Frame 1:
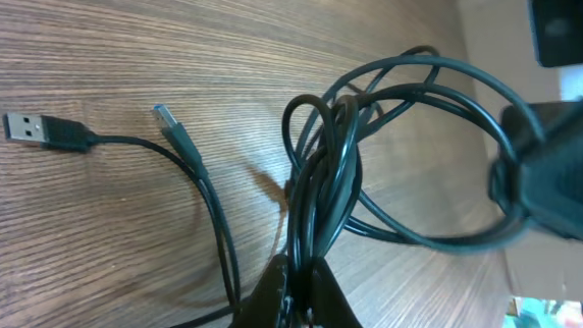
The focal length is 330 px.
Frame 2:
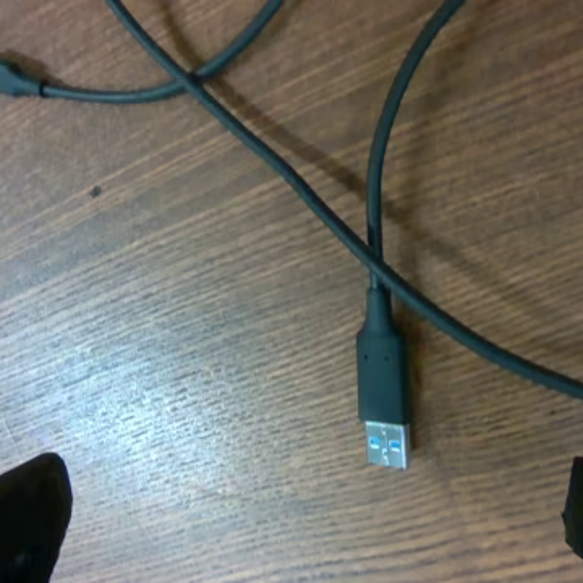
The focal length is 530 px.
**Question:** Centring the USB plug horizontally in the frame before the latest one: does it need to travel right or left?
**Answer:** Right

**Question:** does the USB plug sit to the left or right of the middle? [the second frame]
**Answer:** Right

